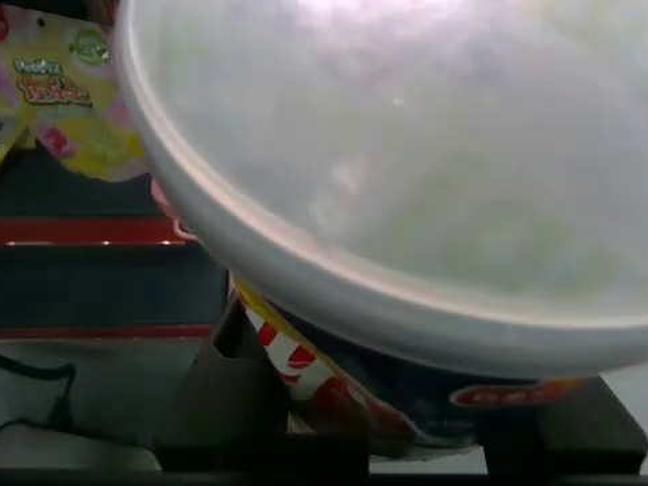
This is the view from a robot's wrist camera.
Question: What's the depth to the spot at pixel <122, 169>? A rough figure will do.
Answer: The spot at pixel <122, 169> sits about 23 in away.

Question: What's the depth to the spot at pixel <58, 180>? A rough figure will do.
Answer: The spot at pixel <58, 180> sits about 23 in away.

Question: What's the depth to the spot at pixel <12, 45>? A rough figure will do.
Answer: The spot at pixel <12, 45> sits about 18 in away.

